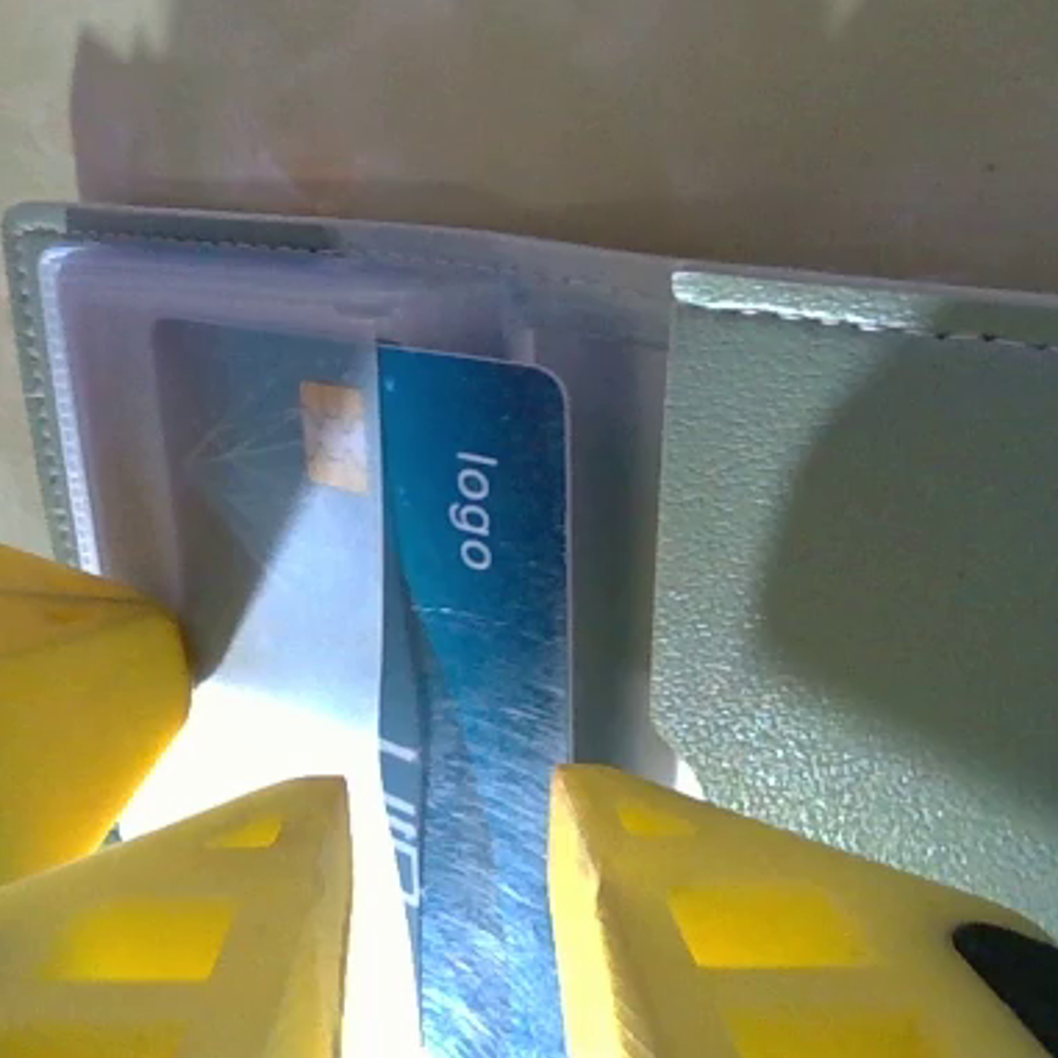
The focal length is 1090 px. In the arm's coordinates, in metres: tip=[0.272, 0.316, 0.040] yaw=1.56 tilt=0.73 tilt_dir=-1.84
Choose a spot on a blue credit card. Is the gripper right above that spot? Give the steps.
Blue credit card: at (479, 562)
Going straight down, the gripper lands at: (544, 751)
Offset right in the picture: about -0.006 m
Offset up in the picture: about 0.018 m
Picture right, in the arm's axes = (cos(yaw), sin(yaw)) = (cos(1.56), sin(1.56)) = (0.011, 1.000)
Picture up, in the arm's axes = (-sin(yaw), cos(yaw)) = (-1.000, 0.011)
Move = offset right * picture right + offset up * picture up = -0.006 * (0.011, 1.000) + 0.018 * (-1.000, 0.011) = (-0.018, -0.006) m
Target = tip + move = (0.272, 0.316) + (-0.018, -0.006) = (0.254, 0.310) m
Distance to move = sqrt((-0.018)^2 + (-0.006)^2) = 0.019 m
Lined up (within 0.02 m)? 0.019 < 0.02, so yes
